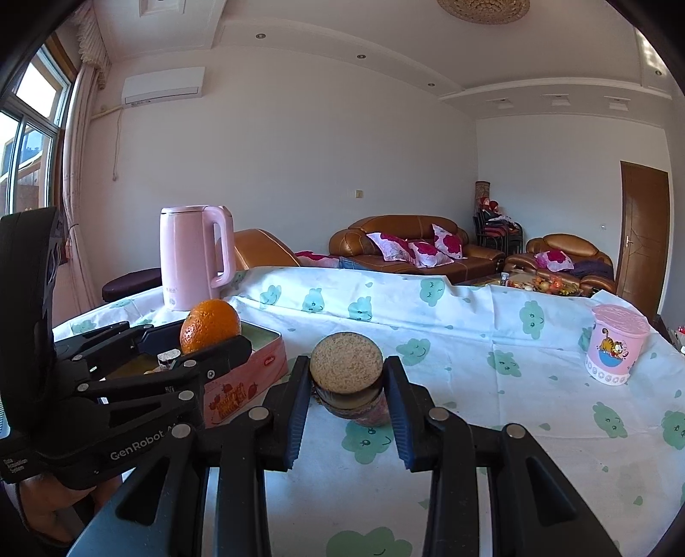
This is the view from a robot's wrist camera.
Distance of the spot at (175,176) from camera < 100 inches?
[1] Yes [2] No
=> [1] Yes
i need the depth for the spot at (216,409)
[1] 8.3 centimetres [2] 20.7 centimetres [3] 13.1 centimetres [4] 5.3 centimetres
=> [2] 20.7 centimetres
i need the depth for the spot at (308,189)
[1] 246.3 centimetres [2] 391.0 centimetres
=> [1] 246.3 centimetres
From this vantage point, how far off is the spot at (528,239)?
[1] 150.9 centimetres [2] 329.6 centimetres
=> [2] 329.6 centimetres
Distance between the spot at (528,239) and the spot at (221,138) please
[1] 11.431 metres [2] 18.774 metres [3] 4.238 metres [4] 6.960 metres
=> [3] 4.238 metres
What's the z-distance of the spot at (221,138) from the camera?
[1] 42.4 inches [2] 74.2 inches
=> [2] 74.2 inches
